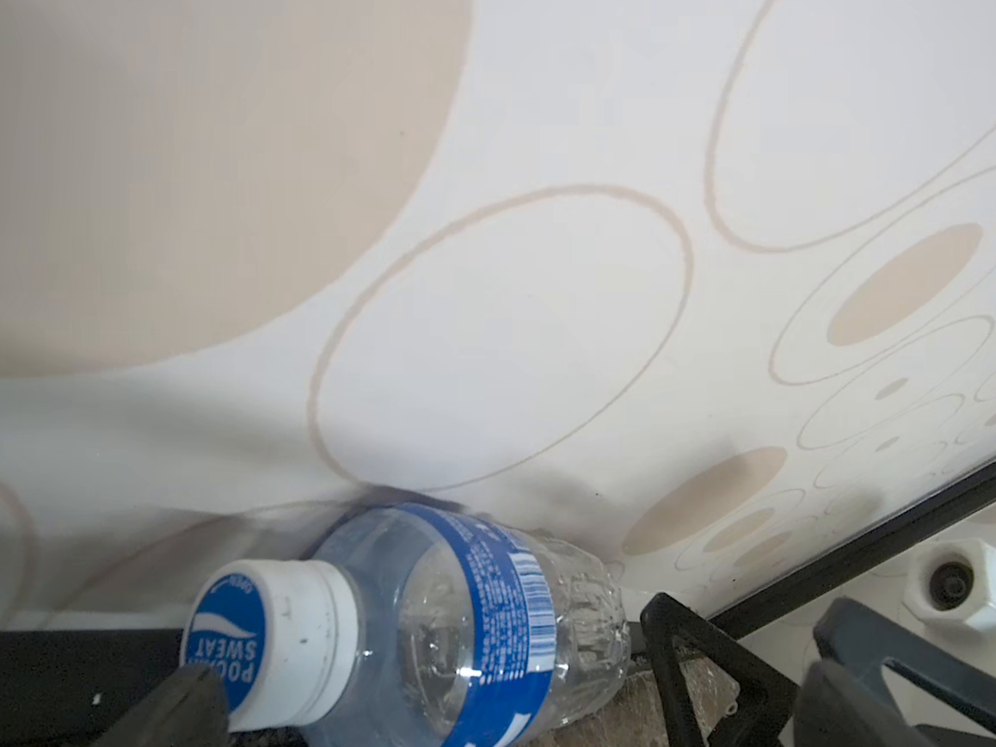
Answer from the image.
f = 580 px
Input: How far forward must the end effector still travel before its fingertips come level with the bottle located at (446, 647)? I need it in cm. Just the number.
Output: 3.0
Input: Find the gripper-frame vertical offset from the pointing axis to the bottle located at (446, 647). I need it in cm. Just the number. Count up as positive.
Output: -2.5
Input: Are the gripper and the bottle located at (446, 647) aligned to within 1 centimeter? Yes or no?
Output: No
